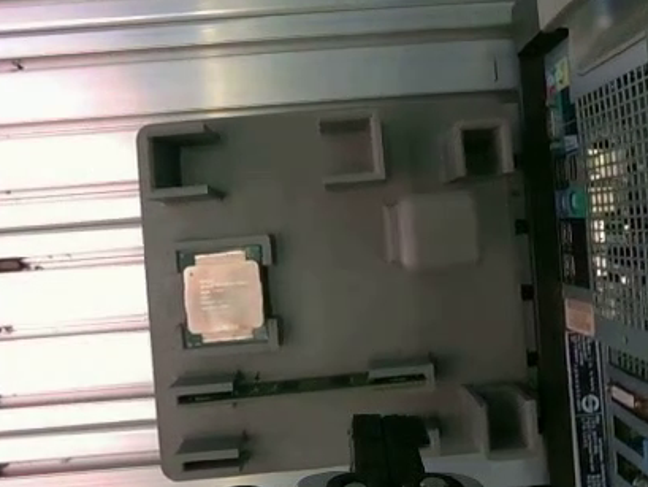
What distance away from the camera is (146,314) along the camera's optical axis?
375mm

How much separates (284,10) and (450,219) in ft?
0.679

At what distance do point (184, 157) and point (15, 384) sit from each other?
0.167 m

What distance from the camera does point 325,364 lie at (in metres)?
0.369

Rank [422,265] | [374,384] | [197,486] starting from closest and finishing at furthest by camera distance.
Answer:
[422,265], [374,384], [197,486]

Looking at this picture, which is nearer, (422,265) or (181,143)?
(422,265)

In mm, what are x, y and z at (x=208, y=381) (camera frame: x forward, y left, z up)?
(354, 63, -76)

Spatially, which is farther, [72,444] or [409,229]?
[72,444]

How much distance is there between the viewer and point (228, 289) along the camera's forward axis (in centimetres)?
35.4

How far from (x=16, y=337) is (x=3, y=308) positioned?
18 millimetres

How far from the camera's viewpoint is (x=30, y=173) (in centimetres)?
37.5

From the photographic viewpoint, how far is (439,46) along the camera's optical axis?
0.370 m

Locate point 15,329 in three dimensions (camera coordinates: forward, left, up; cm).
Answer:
(37.9, 18.2, -5.0)

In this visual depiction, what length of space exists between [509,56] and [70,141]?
0.879ft

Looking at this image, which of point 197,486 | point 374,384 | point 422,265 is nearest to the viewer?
point 422,265

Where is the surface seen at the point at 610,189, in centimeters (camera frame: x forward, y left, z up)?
(28.6, -13.3, 2.5)

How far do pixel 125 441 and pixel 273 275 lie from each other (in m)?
0.131

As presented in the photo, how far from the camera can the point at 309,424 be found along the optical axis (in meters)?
0.370

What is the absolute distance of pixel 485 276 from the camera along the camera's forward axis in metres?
0.368

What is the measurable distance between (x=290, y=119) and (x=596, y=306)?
0.640ft

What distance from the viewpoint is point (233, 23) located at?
14.65 inches

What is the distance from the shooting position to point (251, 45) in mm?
373
